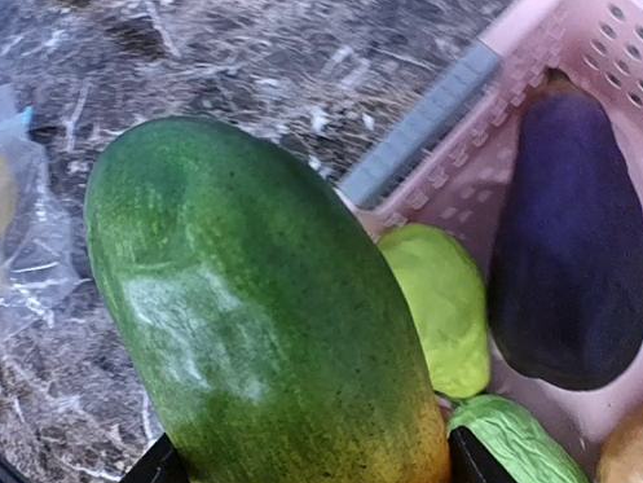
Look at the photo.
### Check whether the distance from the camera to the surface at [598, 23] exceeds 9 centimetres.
yes

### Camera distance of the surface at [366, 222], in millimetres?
182 millimetres

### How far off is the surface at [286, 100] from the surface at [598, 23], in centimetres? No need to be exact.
19 centimetres

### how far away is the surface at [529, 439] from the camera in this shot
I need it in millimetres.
178 millimetres

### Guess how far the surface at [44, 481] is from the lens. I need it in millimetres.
343 millimetres

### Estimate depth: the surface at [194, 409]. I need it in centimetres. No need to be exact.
7 centimetres

